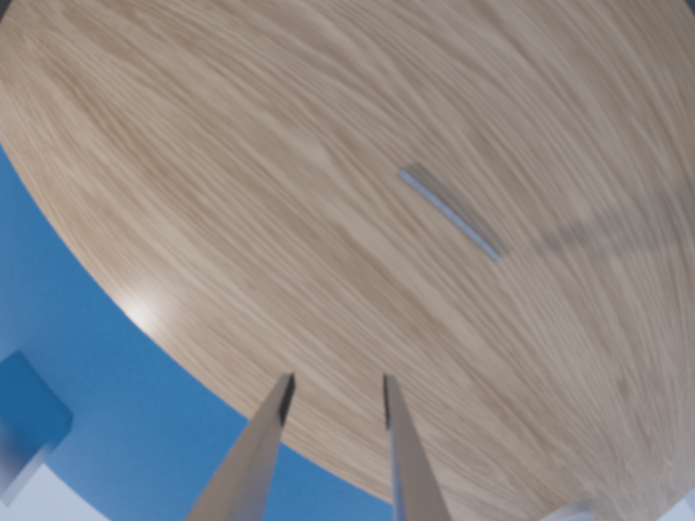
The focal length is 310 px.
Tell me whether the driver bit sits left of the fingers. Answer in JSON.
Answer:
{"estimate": false}
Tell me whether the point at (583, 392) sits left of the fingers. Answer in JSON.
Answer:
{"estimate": false}
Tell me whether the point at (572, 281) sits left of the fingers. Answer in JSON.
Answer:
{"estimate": false}
